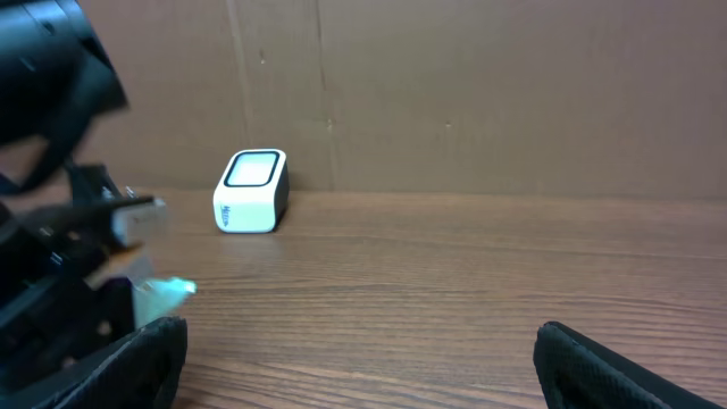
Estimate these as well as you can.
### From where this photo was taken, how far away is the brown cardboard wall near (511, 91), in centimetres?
53.0 centimetres

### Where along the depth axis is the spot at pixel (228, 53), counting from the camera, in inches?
23.3 inches

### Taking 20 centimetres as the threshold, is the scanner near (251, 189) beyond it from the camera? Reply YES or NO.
YES

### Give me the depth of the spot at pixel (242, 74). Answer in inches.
23.6 inches

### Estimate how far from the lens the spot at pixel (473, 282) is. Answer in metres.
0.401 metres

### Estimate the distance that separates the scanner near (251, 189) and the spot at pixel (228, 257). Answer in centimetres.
10.0 centimetres

